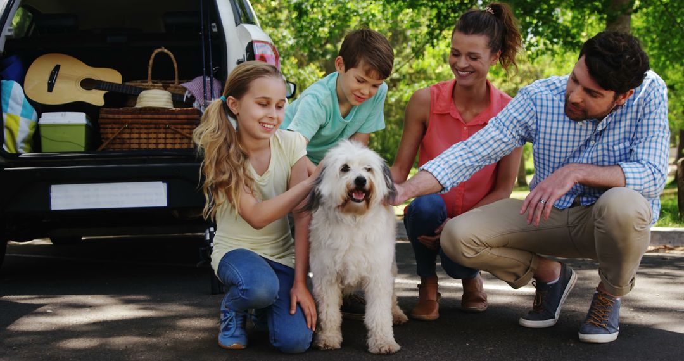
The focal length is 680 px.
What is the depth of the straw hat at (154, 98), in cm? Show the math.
Opposite edges: (136, 98), (172, 99)
Physical span ≈ 25.6 cm
Span in pixels = √((172 − 136)² + (99 − 98)²) = 36 px
Distance = focal length × physical span ÷ span in pixels = 680 × 25.6 ÷ 36 = 483.6 cm
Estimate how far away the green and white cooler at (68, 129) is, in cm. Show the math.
Opposite edges: (39, 132), (91, 132)
Physical span ≈ 35.6 cm
Span in pixels = 91 − 39 = 52 px
Distance = focal length × physical span ÷ span in pixels = 680 × 35.6 ÷ 52 = 465.5 cm
